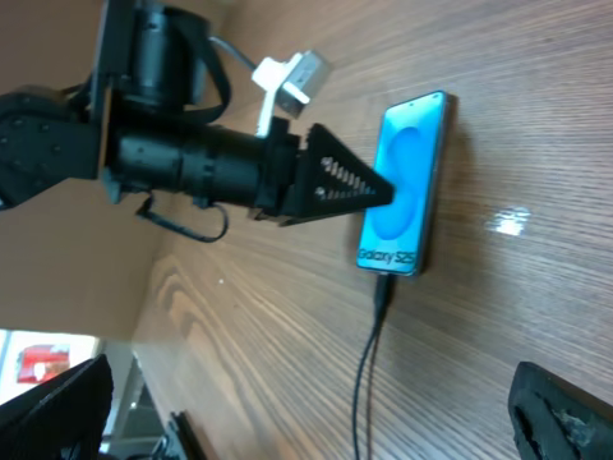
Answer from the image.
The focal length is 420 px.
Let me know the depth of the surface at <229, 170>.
26.4 centimetres, roughly.

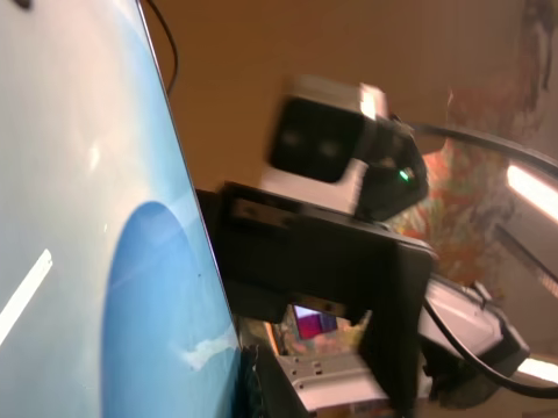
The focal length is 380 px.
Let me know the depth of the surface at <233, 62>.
67.2 centimetres, roughly.

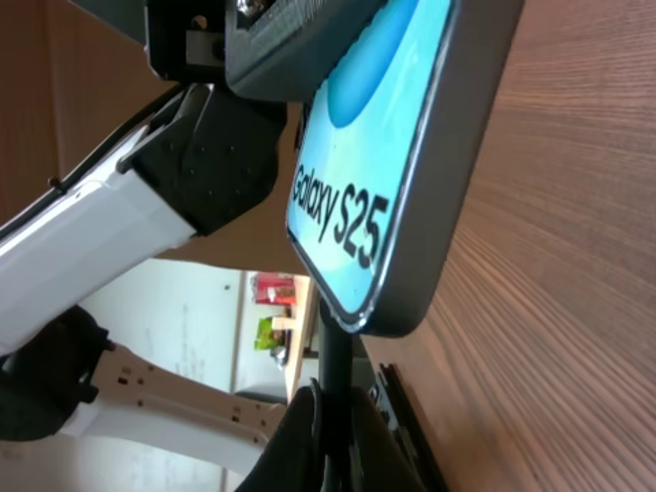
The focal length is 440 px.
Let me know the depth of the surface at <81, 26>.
78.8 centimetres, roughly.

